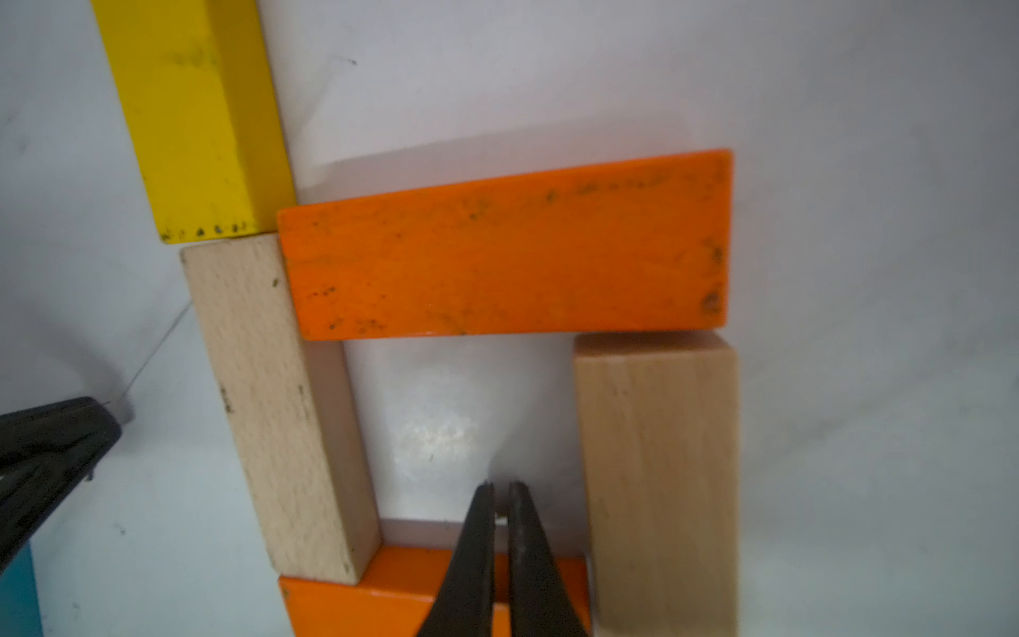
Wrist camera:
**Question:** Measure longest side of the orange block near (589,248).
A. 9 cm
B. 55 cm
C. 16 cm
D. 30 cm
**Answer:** A

